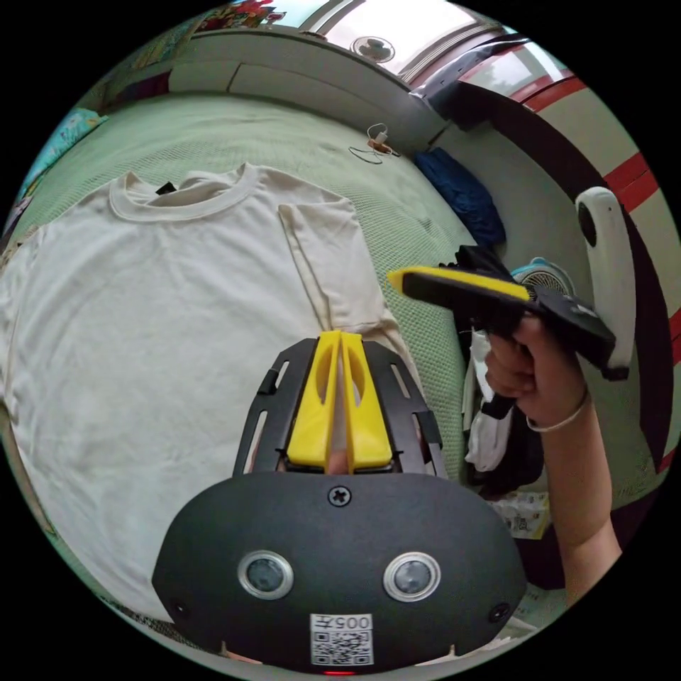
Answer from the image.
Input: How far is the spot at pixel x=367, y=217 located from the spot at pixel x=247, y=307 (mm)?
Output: About 319 mm.
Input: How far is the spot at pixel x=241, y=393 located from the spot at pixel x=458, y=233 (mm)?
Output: About 1039 mm.
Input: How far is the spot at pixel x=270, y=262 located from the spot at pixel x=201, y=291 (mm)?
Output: About 86 mm.
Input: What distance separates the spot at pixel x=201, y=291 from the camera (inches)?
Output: About 6.6 in.
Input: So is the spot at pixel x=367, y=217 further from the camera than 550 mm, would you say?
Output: No.
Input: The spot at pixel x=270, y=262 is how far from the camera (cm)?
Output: About 21.5 cm.
